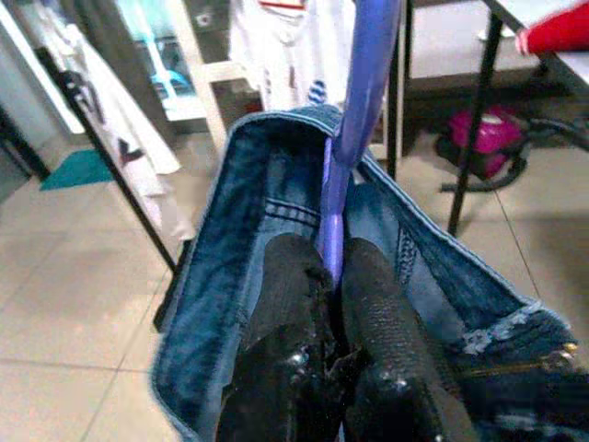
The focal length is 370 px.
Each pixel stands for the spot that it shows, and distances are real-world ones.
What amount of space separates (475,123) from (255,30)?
1.707 feet

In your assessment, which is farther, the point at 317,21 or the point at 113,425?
the point at 113,425

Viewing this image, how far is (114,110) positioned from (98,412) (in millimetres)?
727

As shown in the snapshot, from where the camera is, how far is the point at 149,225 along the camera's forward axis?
39.30 inches

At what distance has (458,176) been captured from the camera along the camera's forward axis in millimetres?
915

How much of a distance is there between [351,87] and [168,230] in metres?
0.915

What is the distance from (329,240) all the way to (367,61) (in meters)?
0.039

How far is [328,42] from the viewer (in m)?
0.617

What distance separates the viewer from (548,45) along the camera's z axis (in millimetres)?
379

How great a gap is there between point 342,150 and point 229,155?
9.0 cm

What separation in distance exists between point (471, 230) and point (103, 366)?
109.0 centimetres

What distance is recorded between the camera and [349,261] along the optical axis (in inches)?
3.20

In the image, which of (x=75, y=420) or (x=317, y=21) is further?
(x=75, y=420)

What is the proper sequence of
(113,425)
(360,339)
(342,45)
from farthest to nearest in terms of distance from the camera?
(113,425)
(342,45)
(360,339)

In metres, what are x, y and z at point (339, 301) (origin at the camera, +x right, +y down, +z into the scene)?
(0.010, 0.017, 0.076)

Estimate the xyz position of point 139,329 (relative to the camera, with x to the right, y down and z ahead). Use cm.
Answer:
(-43.1, 31.9, 104.6)

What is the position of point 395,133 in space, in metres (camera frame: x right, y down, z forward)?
(0.228, -0.183, 0.820)

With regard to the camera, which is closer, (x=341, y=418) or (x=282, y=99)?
(x=341, y=418)

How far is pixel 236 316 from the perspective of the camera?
0.182 metres

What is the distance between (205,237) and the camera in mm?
170

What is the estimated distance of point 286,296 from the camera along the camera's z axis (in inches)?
2.60

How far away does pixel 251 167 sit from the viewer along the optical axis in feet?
0.540

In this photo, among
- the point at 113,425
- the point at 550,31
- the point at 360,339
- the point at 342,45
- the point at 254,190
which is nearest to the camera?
the point at 360,339
